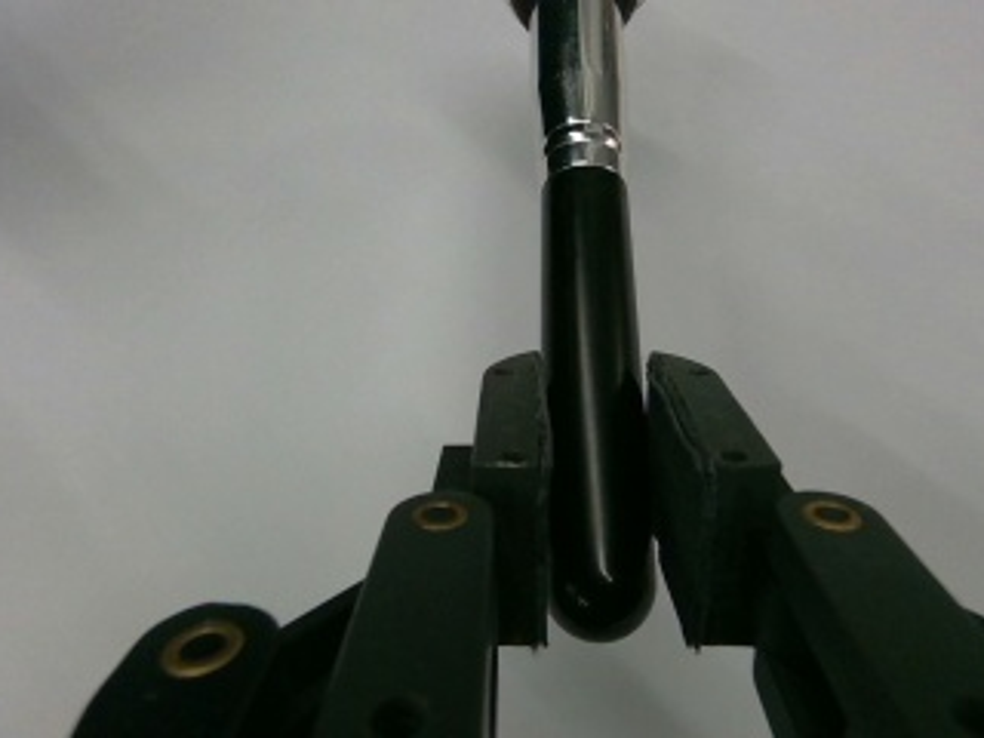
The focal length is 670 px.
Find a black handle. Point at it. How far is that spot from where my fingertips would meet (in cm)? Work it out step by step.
Where the fingertips would meet: at (589, 407), depth ≈ 11.2 cm
Black handle: at (595, 382), depth ≈ 9.1 cm
Forward = object depth - fingertip depth = 9.1 - 11.2 = -2.1 cm
Right of the fingertips ≈ -0.1 cm
Down from the fingertips ≈ -0.5 cm
Straight-line distance = sqrt(forward^2 + right^2 + down^2) = sqrt((-2.1)^2 + (-0.1)^2 + (-0.5)^2) = 2.2 cm
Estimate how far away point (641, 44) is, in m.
0.22
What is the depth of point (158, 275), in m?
0.19
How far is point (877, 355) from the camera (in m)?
0.16
